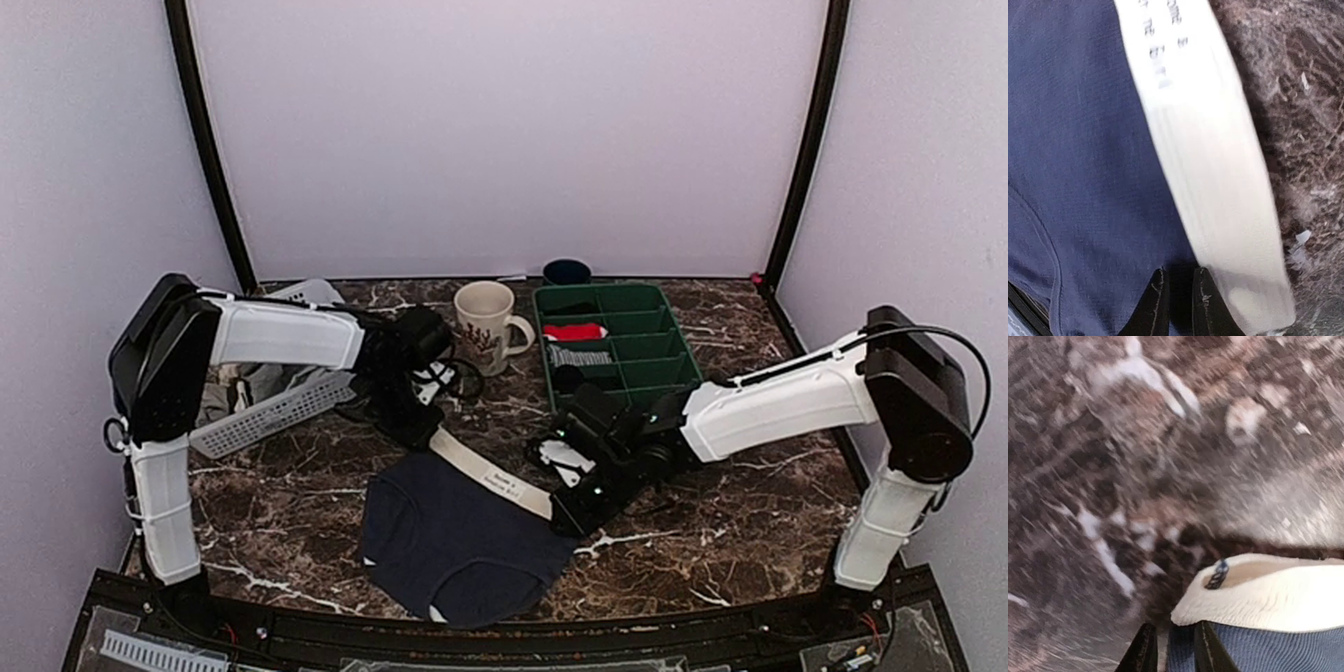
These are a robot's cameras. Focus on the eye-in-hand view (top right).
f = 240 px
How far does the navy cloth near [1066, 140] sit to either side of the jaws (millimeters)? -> 53 millimeters to the left.
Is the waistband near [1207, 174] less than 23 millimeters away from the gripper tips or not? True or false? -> False.
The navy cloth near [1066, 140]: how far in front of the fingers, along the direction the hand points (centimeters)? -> 3.5 centimeters.
